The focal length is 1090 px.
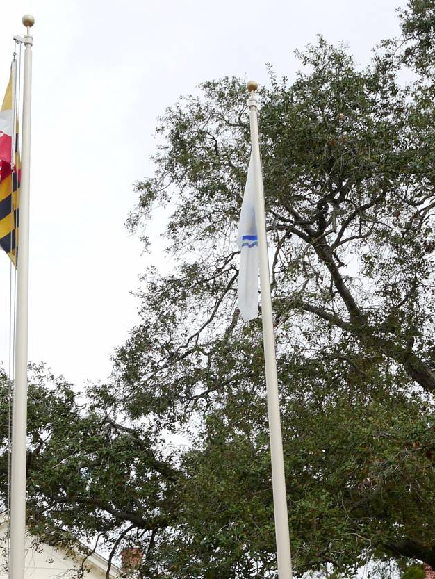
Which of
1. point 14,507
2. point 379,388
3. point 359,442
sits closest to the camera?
point 14,507

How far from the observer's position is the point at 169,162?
19.3 metres

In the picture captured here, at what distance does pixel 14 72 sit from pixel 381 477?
6.62 m

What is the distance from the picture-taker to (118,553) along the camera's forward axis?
2087 cm

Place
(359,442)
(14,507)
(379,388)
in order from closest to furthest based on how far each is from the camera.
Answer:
(14,507) → (359,442) → (379,388)

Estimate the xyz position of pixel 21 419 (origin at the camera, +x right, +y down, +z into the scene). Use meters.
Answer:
(-1.44, 0.96, 8.11)

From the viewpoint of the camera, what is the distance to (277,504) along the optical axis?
9.74 meters

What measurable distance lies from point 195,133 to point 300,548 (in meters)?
8.38

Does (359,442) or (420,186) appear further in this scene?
(420,186)

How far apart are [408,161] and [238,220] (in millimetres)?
3243

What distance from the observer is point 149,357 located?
18.7 m

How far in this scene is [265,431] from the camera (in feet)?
50.3

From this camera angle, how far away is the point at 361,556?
14.0m

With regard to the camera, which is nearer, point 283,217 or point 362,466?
point 362,466

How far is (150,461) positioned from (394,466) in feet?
17.8

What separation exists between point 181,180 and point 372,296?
3.96 meters

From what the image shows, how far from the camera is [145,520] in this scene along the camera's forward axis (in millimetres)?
17751

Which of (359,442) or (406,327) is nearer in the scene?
(359,442)

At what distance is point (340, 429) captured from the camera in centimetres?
1355

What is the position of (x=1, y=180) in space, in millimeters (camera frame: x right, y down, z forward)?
(-1832, -918, 9556)

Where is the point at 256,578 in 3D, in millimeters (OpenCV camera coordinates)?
(524, 3965, 14745)

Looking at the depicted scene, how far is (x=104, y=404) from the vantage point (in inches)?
710

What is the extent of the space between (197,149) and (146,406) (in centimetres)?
448
